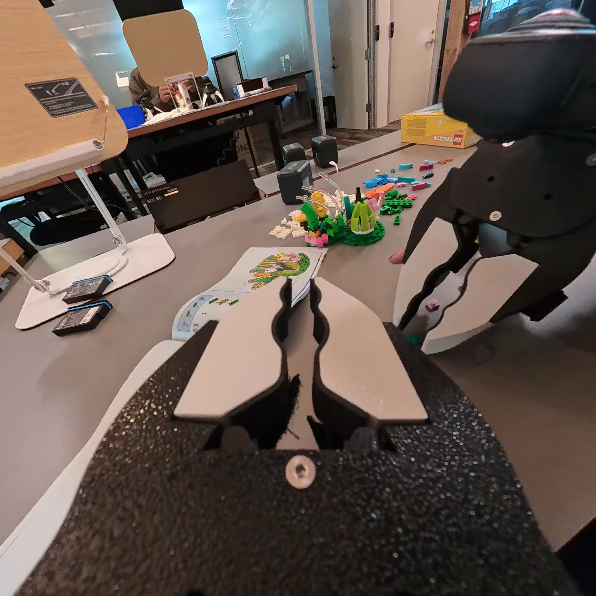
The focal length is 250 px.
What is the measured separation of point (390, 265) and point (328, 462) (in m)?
0.272

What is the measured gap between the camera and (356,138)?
3.968 meters

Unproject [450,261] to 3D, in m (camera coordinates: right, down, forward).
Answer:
(0.106, -0.026, 0.173)

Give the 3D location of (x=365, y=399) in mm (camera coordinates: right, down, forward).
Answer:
(18, 27, 67)

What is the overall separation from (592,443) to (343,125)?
5.687 meters

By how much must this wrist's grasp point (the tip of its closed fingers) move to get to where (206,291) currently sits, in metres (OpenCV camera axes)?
(-0.113, 0.001, 0.165)

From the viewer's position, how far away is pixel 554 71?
0.238 ft

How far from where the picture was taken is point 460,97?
0.304 ft

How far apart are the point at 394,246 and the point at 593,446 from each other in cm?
23.9

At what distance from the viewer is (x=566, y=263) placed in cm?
13.1

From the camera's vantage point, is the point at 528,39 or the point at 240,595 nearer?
the point at 240,595

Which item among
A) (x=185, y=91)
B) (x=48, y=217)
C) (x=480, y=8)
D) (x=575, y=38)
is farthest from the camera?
(x=480, y=8)

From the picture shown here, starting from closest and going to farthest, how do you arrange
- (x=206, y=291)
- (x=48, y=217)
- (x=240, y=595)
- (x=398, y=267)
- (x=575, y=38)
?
(x=240, y=595)
(x=575, y=38)
(x=398, y=267)
(x=206, y=291)
(x=48, y=217)

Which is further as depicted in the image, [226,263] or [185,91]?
[185,91]

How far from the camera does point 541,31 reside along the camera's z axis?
73 millimetres

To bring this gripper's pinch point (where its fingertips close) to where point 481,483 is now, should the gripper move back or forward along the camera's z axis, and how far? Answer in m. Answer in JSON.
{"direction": "back", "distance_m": 0.092}

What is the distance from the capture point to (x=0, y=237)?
2.024 metres

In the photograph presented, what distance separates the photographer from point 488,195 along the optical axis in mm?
152

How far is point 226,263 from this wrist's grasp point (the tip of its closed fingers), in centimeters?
25.4

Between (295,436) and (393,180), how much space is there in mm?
472

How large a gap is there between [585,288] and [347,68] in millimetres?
5340

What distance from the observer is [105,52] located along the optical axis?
2588mm

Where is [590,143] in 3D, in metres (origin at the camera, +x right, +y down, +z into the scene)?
(0.141, -0.074, 0.121)

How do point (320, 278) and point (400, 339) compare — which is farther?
point (320, 278)

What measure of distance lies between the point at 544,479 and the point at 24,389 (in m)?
0.428

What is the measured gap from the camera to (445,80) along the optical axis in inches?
116.27

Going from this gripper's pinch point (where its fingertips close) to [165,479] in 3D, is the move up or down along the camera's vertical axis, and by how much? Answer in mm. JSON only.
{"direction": "down", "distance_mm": 44}
